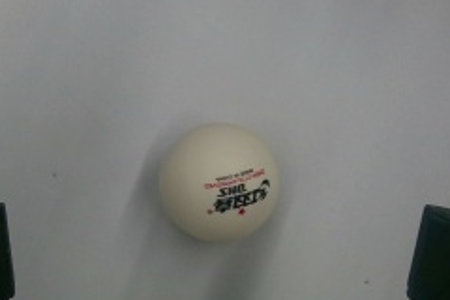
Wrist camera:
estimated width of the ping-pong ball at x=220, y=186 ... 1.5 inches
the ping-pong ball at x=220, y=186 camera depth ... 4.8 inches
